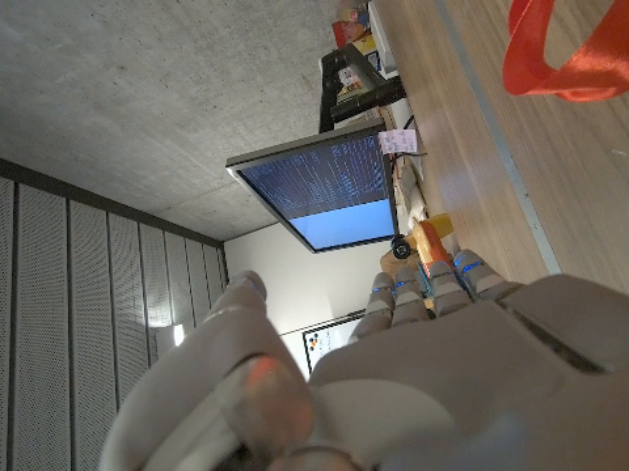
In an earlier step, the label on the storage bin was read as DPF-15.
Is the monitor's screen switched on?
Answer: Yes, it is on.
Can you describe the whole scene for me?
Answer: The view is turned on its side and shows a pale robotic hand reaching over a light wood-coloured surface. A monitor on a black arm stands beyond it, and part of something red and ribbon-like is at the upper right. A grey concrete surface and ribbed panels make up much of the background.
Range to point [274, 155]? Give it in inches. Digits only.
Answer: 26
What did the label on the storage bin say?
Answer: The label on the storage bin said DPF-15.
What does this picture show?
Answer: It shows a robotic hand over a desk-like surface, with some small items and a lit screen beyond it.
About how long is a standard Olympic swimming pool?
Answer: 50 metres
